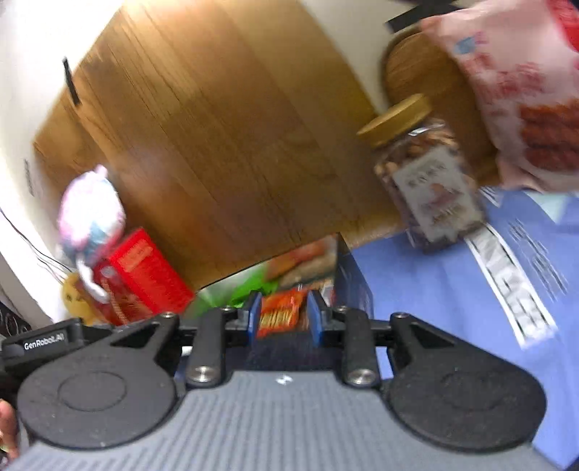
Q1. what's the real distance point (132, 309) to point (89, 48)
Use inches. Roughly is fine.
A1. Somewhere around 17 in.

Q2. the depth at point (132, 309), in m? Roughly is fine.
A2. It's about 0.36 m away.

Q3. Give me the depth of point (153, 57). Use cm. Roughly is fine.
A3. Roughly 26 cm from the viewpoint.

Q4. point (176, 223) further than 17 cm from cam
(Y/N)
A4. Y

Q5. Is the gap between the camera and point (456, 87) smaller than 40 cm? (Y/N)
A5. Y

